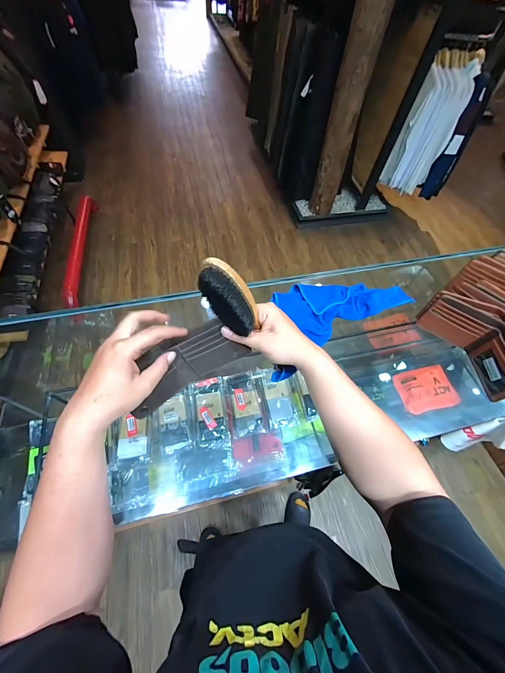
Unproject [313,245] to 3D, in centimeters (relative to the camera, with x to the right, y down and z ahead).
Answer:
(58.7, -86.8, 258.4)

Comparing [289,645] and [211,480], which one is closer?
[289,645]

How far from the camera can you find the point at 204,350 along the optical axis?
0.434 metres

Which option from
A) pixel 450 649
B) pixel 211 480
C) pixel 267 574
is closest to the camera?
pixel 450 649

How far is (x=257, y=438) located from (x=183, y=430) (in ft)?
1.083

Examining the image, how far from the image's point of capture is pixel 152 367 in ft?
1.253

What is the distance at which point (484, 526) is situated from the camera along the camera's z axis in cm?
156.9

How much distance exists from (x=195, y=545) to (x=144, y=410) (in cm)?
39.4

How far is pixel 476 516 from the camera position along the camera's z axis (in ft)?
5.234

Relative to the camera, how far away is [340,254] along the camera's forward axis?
2.531 metres

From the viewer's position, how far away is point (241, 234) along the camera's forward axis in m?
2.658

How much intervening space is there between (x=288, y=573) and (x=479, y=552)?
0.221 meters

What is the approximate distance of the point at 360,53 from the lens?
1787 mm

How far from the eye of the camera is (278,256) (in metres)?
2.528

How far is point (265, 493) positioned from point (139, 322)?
1.429 m

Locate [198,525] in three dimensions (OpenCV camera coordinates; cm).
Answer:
(-27.9, 98.0, 139.9)

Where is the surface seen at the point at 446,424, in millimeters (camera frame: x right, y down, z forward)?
(1002, 455, 1393)

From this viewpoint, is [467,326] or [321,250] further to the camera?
[321,250]

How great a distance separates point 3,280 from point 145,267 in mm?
979

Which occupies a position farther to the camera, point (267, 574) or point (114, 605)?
point (114, 605)

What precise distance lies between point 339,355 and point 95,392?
51.80 inches

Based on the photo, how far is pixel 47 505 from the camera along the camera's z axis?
307 mm

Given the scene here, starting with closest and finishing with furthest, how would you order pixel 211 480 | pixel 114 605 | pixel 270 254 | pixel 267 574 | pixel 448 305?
pixel 267 574, pixel 448 305, pixel 211 480, pixel 114 605, pixel 270 254
